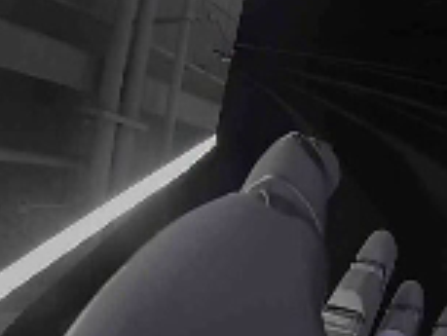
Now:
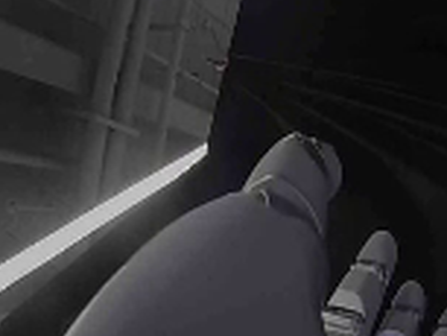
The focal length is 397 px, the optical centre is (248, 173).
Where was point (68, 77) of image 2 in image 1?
[75, 74]
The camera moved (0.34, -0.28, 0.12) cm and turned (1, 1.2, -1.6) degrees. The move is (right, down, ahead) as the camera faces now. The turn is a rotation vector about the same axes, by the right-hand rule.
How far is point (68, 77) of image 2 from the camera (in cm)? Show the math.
In image 1: (75, 74)
Lens distortion: too large to triangulate
Estimated depth ≈ 238.9 cm
